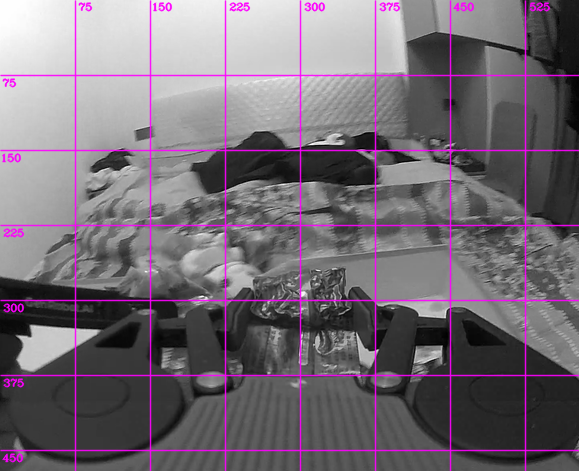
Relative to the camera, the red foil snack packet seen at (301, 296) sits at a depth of 0.4 feet.
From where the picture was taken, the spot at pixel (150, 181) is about 4.3 feet away.
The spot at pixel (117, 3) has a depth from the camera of 5.0 feet.
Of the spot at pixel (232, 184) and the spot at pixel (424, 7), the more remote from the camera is the spot at pixel (424, 7).
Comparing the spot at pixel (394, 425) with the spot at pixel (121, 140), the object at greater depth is the spot at pixel (121, 140).
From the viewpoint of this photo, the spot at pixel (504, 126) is 4.4 feet away.
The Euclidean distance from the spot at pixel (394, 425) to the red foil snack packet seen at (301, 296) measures 0.3 feet.
